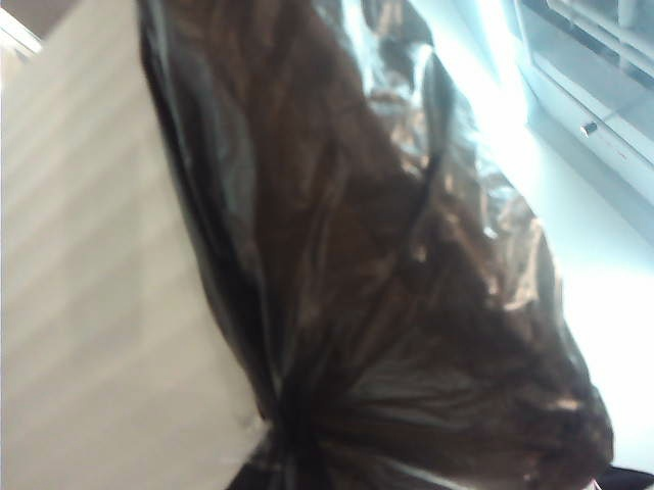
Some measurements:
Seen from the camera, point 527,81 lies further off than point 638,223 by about 1.01 m.
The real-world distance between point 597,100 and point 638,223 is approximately 1.30 m.
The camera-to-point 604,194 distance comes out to 5.01 m.
